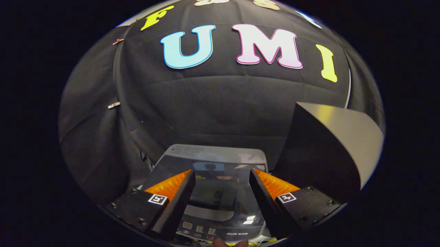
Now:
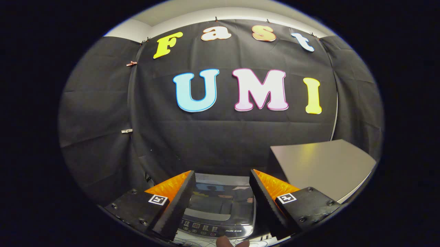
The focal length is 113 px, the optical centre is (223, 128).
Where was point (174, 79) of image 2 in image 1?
[161, 40]
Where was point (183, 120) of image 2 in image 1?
[172, 80]
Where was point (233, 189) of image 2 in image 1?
[236, 168]
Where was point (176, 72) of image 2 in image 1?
[164, 34]
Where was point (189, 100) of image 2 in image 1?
[179, 56]
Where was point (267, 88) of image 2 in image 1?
[277, 43]
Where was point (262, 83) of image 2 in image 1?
[269, 38]
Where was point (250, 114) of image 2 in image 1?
[256, 68]
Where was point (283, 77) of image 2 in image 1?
[293, 37]
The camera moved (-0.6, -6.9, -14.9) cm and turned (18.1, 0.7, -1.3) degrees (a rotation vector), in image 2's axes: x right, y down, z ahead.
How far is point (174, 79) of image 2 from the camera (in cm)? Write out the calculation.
Same point in image 1: (161, 40)
Lens distortion: too large to triangulate
Depth ≈ 67.8 cm
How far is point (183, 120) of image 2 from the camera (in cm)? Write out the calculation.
Same point in image 1: (172, 80)
Lens distortion: too large to triangulate
Depth ≈ 73.4 cm
